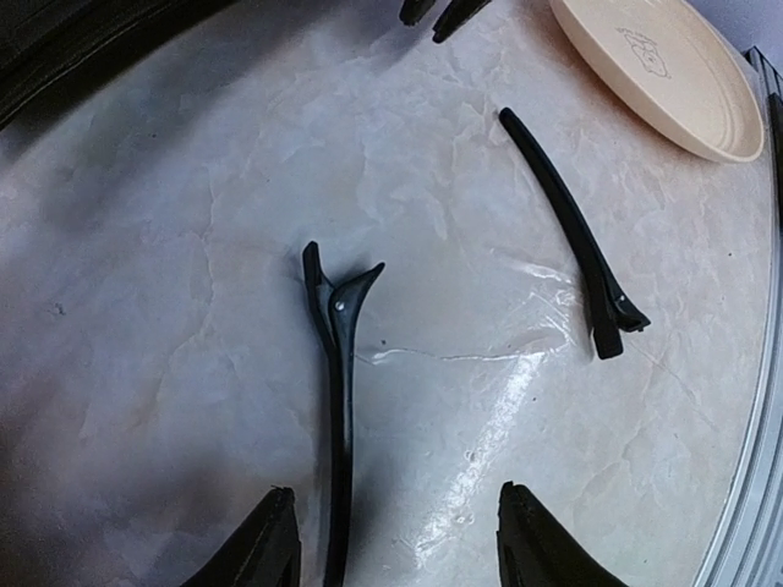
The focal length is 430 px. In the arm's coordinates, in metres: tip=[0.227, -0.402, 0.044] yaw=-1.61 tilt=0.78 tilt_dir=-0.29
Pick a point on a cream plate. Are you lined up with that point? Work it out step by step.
Cream plate: at (661, 69)
Going straight down, the gripper lands at: (370, 486)
Error right in the image ≈ 0.203 m
Error up in the image ≈ 0.237 m
Image right, in the arm's axes = (cos(yaw), sin(yaw)) = (cos(-1.61), sin(-1.61)) = (-0.039, -0.999)
Image up, in the arm's axes = (-sin(yaw), cos(yaw)) = (0.999, -0.039)
Move = error right · image right + error up · image up = 0.203 · (-0.039, -0.999) + 0.237 · (0.999, -0.039) = (0.229, -0.212) m
Target = tip + move = (0.227, -0.402) + (0.229, -0.212) = (0.456, -0.614) m
Distance to move = √(0.229² + (-0.212)²) = 0.312 m
Lined up (within 0.02 m)? 0.312 ≥ 0.02, so no
